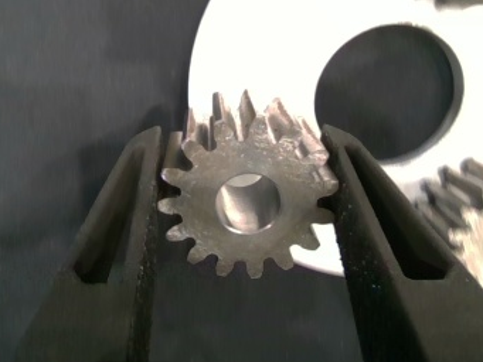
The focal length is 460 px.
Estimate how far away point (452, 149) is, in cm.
15.8
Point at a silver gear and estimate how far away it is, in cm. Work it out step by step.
Pixel: (240, 218)
Opposite edges: (161, 172), (321, 197)
Apparent span = √((321 − 161)² + (197 − 172)²) = 162 px
Actual span ≈ 3.6 cm
Distance = focal length × actual span ÷ apparent span = 460 × 3.6 ÷ 162 = 10.2 cm
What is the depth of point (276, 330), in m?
0.192
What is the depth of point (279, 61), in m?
0.154
